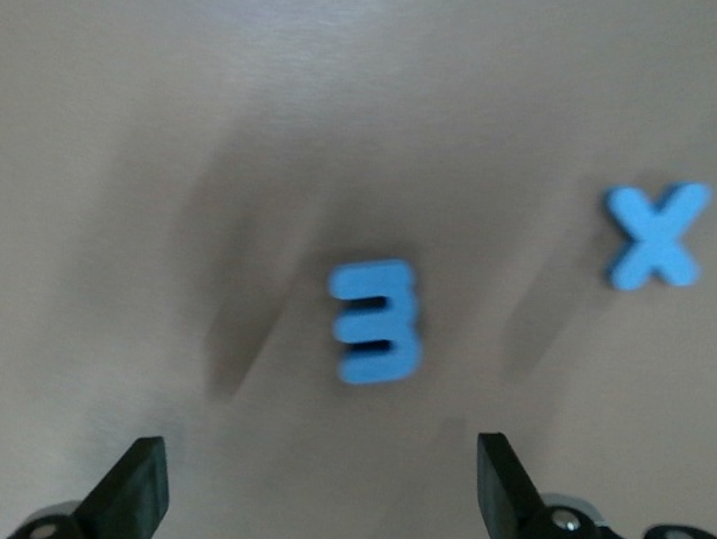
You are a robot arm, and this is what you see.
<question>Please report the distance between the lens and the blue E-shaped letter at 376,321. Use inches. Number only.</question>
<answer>6.1</answer>
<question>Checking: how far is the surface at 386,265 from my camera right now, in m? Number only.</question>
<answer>0.150</answer>
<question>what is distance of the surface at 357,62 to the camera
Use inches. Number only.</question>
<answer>5.6</answer>
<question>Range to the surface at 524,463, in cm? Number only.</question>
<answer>18.0</answer>
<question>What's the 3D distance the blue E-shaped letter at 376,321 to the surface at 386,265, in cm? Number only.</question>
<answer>1.7</answer>
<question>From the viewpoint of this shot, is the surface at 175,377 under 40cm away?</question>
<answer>Yes</answer>
